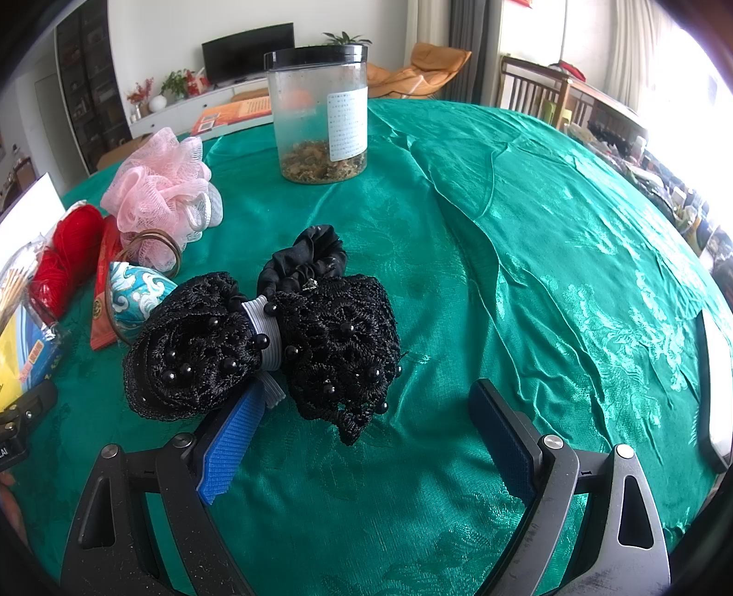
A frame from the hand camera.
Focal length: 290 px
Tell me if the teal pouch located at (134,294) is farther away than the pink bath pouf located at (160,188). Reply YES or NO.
NO

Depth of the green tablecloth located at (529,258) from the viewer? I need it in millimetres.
168 millimetres

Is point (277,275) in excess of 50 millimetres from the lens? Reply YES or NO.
YES

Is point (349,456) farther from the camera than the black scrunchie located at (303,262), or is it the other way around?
the black scrunchie located at (303,262)

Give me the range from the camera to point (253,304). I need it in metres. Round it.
0.09 metres

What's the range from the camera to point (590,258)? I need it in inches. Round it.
7 inches

